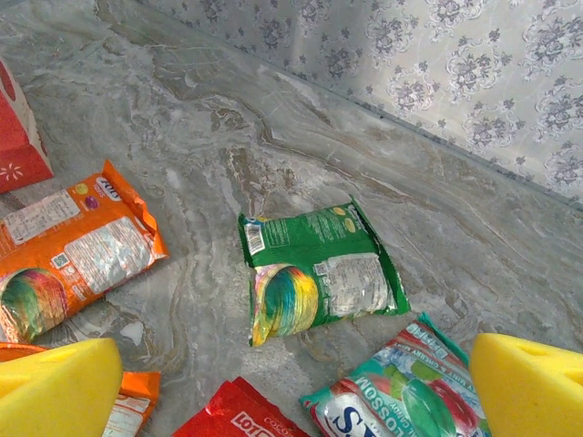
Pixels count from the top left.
How far forward must the end effector still travel before its fingertips draw even with the red packet located at (238,411) (centimetres)? Digits only. 10
Would you say the end effector should go up or down, in its camera view, to point directly at the red packet located at (238,411)? down
The red packet located at (238,411): left or right of the hand? left
How far forward along the tool axis does the green packet located at (322,264) sit relative to the gripper's fingertips (centimetres)? Digits only. 21
The orange packet located at (79,241): still ahead of the fingertips after they advance 9 cm in the direction they face? Answer yes or no. Yes.
